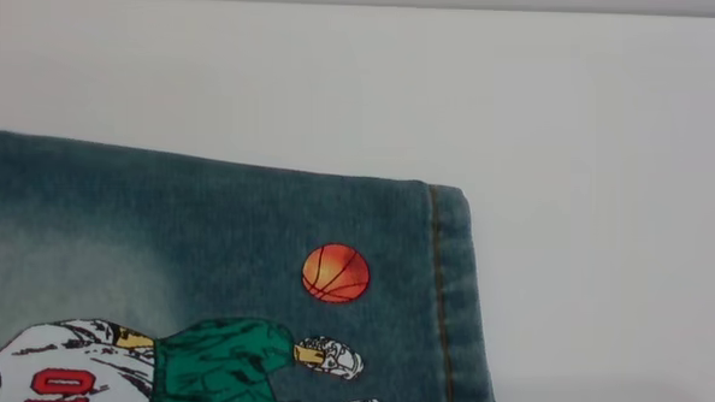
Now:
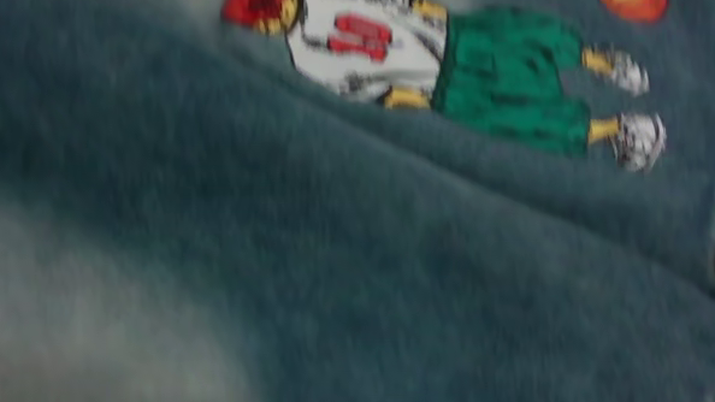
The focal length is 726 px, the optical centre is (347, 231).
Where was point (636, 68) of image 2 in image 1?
[346, 351]
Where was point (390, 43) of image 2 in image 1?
[93, 391]
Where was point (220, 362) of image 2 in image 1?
out of view
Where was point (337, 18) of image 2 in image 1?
[34, 379]
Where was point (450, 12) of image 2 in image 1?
[157, 339]
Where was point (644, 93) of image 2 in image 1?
[358, 374]
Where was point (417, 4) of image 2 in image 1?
[122, 339]
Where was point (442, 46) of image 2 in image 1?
[150, 378]
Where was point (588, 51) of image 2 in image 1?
[298, 345]
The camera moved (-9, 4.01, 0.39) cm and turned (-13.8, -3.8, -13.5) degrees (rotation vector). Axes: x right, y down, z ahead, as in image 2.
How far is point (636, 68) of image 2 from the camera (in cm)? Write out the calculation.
Same point in image 1: (346, 351)
Lens distortion: small
Corrected for the turn = (346, 351) rotated by (13.8, 3.8, 13.5) degrees = (386, 179)
Shift in x = 386 - 636 = -250 px
Pixels from centre = 386 - 347 = 39 px
Depth = (focal length × move right - pixels from centre × move ahead) / shift = (726 × (-9) - 39 × 0.39) / (-250) = (-6534 - 15.21) / (-250) = -6549.21 / (-250) = 26.2 cm
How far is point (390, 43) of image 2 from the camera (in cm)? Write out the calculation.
Same point in image 1: (93, 391)
Lens distortion: small
Corrected for the turn = (93, 391) rotated by (13.8, 3.8, 13.5) degrees = (140, 158)
Shift in x = 140 - 390 = -250 px
Pixels from centre = 140 - 347 = -207 px
Depth = (focal length × move right - pixels from centre × move ahead) / shift = (726 × (-9) - (-207) × 0.39) / (-250) = (-6534 - (-80.73)) / (-250) = -6453.27 / (-250) = 25.8 cm
